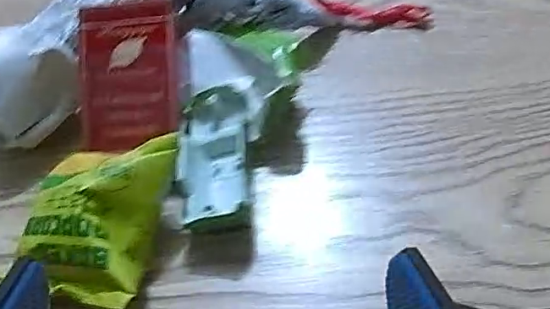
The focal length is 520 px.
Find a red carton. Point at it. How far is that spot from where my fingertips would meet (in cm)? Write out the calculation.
Where the fingertips would meet: at (225, 270), depth ≈ 12.9 cm
Red carton: at (130, 48), depth ≈ 27.7 cm
Forward = object depth - fingertip depth = 27.7 - 12.9 = 14.8 cm
Right of the fingertips ≈ -5.0 cm
Down from the fingertips ≈ -7.9 cm
Distance = sqrt(forward^2 + right^2 + down^2) = sqrt(14.8^2 + (-5.0)^2 + (-7.9)^2) = 17.5 cm
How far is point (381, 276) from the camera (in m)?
0.219
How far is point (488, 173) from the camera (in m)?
0.245
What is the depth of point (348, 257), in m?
0.229
